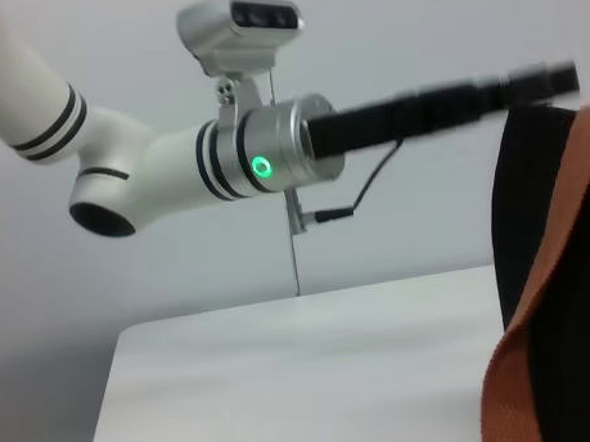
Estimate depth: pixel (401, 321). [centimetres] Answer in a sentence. Seen from the camera, pixel (401, 321) lies at a depth of 73 cm.
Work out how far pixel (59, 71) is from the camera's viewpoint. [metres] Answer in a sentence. Pixel (59, 71) appears at a camera distance of 0.74 m.
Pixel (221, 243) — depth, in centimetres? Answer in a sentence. In camera coordinates, pixel (221, 243) has a depth of 82 cm.
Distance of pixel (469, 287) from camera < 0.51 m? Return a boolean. false
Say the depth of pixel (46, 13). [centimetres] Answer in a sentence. The range from the camera to pixel (46, 13) is 73 cm.
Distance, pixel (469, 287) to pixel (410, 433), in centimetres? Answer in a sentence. Pixel (469, 287) and pixel (410, 433) sit about 33 cm from each other.
